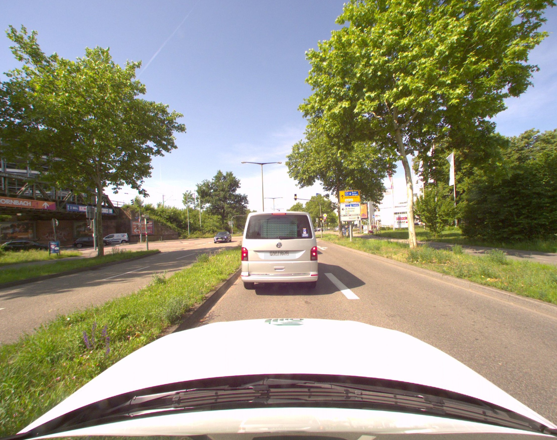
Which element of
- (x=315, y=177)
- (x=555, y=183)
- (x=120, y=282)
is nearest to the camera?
(x=120, y=282)

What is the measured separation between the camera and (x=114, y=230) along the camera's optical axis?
43979mm

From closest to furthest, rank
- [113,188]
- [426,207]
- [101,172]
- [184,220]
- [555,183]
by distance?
[555,183] → [101,172] → [113,188] → [426,207] → [184,220]

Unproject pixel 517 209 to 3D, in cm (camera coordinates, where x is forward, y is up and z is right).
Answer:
(1353, 58, 1352)

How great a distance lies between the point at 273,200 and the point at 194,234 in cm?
2426

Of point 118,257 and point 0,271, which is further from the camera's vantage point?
point 118,257

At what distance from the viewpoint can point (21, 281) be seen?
8773 millimetres

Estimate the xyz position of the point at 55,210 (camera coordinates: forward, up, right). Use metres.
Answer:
(32.82, 1.23, -30.06)

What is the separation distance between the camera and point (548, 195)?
13.2m

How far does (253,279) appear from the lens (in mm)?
5406

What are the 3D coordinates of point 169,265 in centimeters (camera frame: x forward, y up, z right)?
(1156, -217, -521)

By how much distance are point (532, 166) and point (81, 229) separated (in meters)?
55.2

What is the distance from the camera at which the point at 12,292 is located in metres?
7.52

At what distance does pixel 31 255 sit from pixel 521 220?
33.0 meters

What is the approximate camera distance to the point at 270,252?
556 cm

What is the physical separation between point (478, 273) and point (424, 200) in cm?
1777

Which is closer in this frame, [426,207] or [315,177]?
[426,207]

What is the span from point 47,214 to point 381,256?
46.3 m

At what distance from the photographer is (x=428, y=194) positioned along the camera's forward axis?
22.7 m

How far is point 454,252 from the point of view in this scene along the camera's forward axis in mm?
11598

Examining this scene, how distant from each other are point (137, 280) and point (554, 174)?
20.5m

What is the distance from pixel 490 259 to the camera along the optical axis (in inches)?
334
